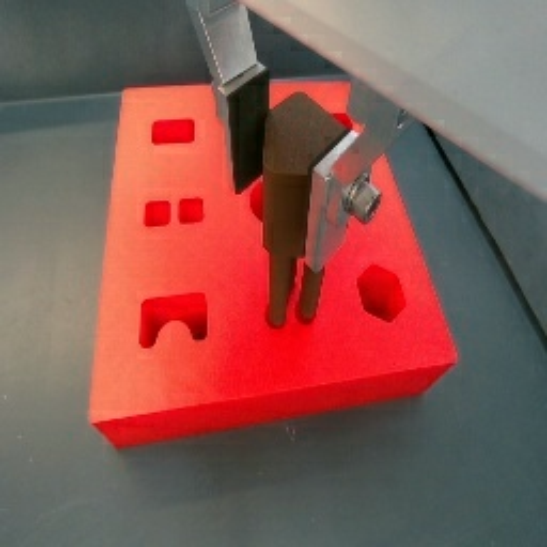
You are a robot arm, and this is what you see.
### Which one is more distant from the lens: pixel 50,69 or pixel 24,402?
Pixel 50,69.

### Depth reading at pixel 289,334?
21.5 cm.

### Could you tell me how far apart pixel 50,69 and pixel 345,481 really are?
40.9 cm.

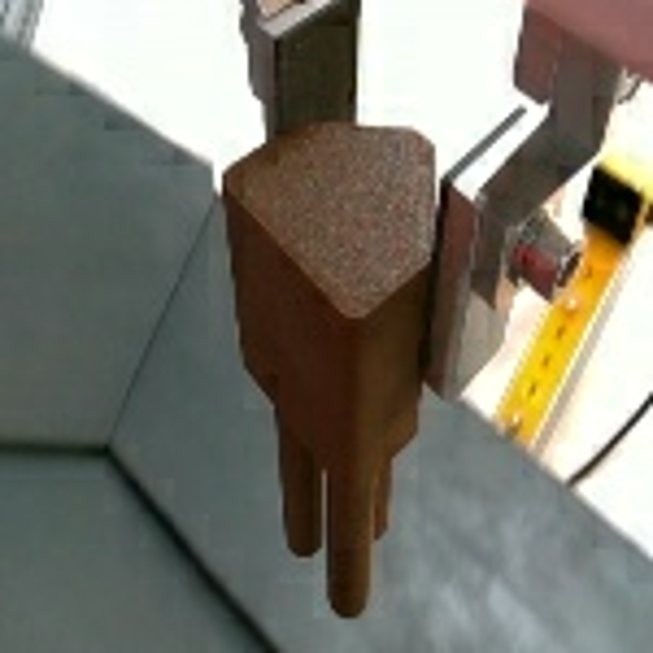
### Which one is more distant from the lens: pixel 459,546 or pixel 367,167?
Pixel 459,546.

### Depth reading at pixel 32,607?
32.3 cm.

### Could you tell me how far apart pixel 28,450 and pixel 32,607 really are?
12.2 cm.

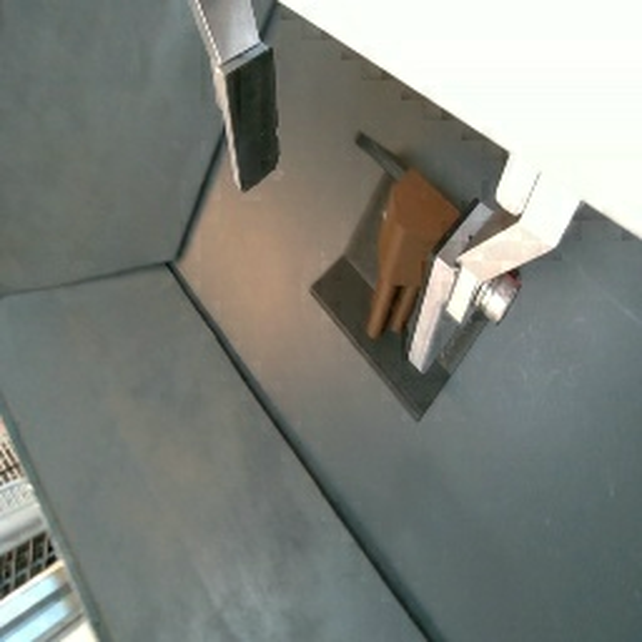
### Which one is more distant from the lens: pixel 540,600 or pixel 264,53?
Pixel 540,600.

### Depth reading at pixel 111,139?
39.7 cm.

### Could you tell me how far apart pixel 540,600 and pixel 111,139 really are?
49.4 cm.

